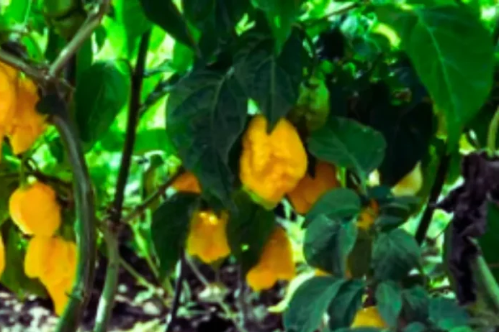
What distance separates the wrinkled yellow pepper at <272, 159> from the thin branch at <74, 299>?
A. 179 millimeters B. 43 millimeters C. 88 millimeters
A
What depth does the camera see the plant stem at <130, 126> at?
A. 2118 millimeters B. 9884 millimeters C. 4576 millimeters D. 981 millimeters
D
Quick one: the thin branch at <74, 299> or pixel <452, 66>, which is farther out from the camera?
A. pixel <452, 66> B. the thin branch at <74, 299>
B
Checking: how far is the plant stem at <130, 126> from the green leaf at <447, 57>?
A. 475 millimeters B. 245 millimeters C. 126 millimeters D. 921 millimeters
B
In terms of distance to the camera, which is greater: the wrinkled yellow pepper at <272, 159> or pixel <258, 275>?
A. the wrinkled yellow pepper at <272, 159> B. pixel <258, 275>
B
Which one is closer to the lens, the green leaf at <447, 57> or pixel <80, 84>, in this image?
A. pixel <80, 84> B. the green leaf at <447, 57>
B
